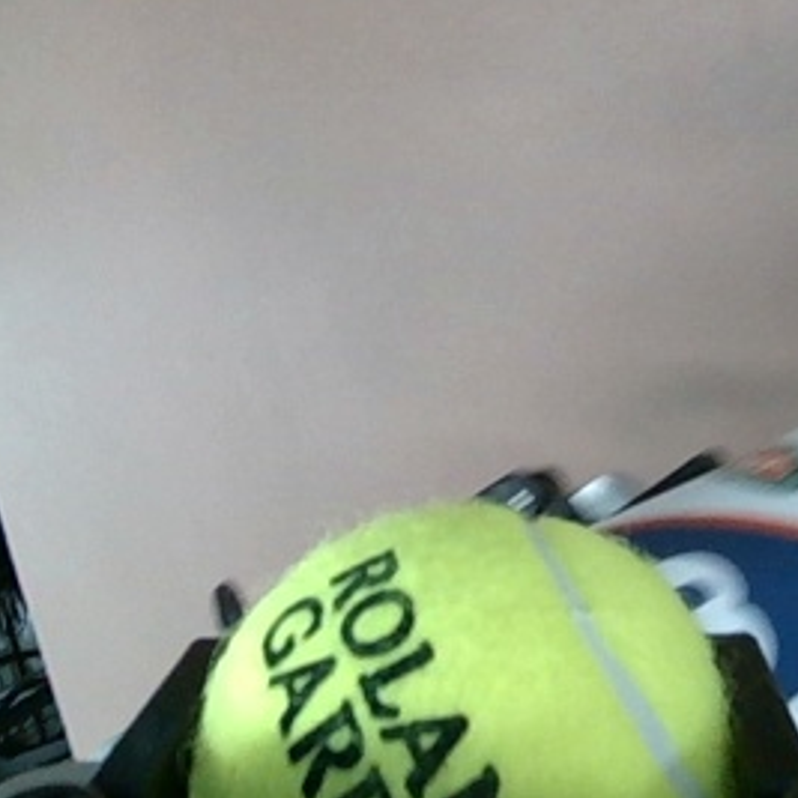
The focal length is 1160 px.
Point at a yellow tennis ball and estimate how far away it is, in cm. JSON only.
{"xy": [461, 754], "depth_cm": 11.1}
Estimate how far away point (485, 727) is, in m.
0.113
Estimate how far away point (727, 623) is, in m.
0.247
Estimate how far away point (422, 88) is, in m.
0.544
